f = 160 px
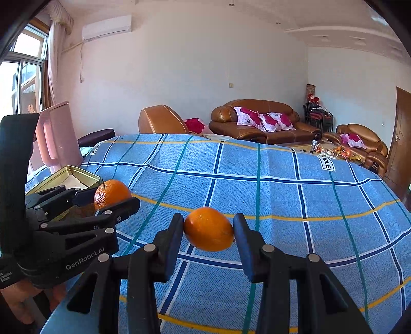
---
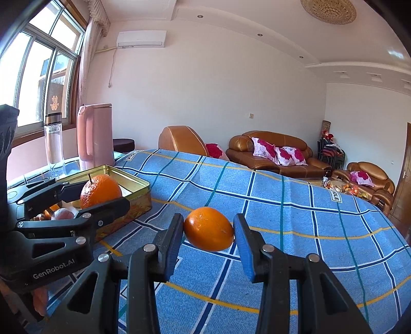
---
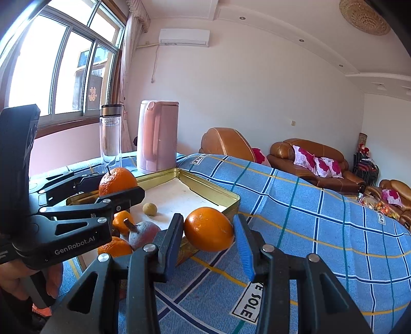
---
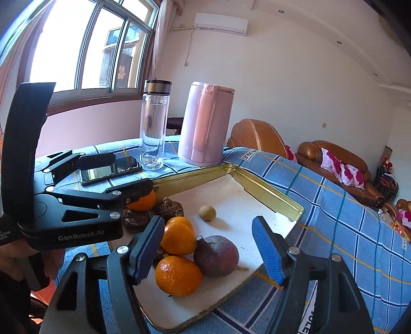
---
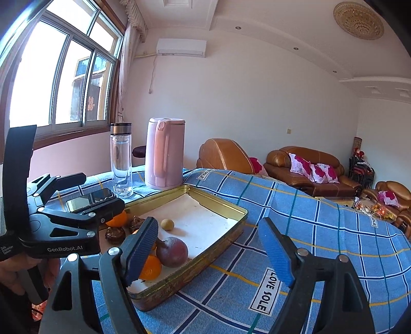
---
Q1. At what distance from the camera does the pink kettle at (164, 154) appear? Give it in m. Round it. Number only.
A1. 0.4

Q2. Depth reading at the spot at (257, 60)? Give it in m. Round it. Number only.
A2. 2.1

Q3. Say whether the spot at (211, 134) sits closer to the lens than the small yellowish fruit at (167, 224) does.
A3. no

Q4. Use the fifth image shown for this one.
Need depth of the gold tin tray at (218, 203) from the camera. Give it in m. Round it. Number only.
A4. 0.4

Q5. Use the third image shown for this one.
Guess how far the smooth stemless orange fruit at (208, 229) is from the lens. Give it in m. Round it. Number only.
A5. 0.1

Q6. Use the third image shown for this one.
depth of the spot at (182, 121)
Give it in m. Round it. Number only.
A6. 2.4

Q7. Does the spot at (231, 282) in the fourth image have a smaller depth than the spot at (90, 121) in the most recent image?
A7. yes

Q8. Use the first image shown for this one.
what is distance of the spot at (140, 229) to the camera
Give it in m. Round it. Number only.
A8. 0.2

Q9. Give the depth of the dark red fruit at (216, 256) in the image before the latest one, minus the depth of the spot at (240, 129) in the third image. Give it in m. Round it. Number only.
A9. -2.4

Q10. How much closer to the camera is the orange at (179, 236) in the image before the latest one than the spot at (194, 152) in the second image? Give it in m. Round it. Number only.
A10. 1.1

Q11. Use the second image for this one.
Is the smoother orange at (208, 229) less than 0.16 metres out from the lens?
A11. yes

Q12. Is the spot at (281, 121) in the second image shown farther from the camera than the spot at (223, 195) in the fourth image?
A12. yes

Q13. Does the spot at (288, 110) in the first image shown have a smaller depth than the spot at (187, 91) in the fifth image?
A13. no

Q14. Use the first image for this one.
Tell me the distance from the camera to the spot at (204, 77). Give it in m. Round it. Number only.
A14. 2.3

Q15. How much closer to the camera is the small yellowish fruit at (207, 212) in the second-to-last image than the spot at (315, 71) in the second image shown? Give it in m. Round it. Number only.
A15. 2.4

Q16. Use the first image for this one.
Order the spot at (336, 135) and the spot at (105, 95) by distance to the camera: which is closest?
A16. spot at (105, 95)

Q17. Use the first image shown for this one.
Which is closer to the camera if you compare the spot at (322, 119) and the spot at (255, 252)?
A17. spot at (255, 252)

